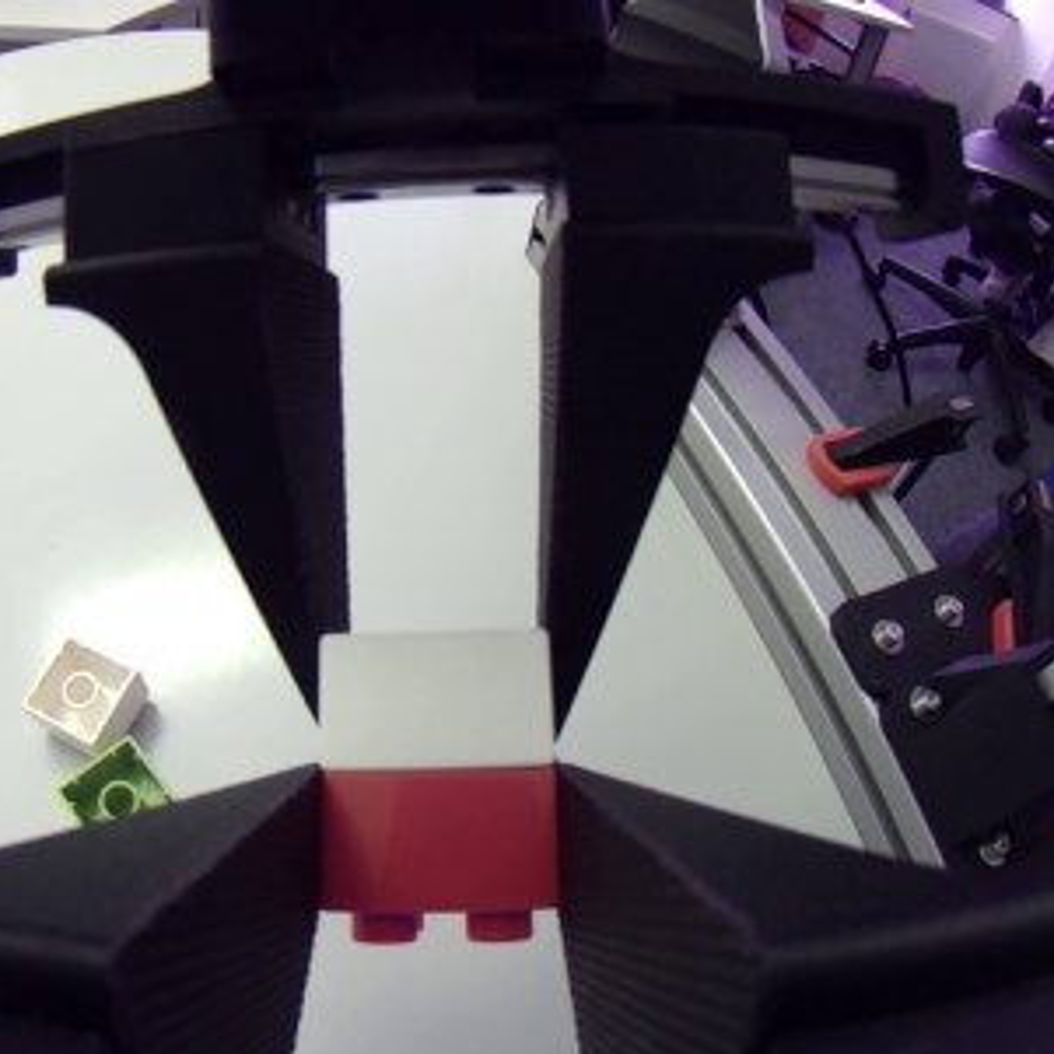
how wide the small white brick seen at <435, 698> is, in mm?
18 millimeters
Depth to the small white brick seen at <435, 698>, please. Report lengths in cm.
11.0 centimeters
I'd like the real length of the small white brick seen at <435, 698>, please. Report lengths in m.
0.032 meters
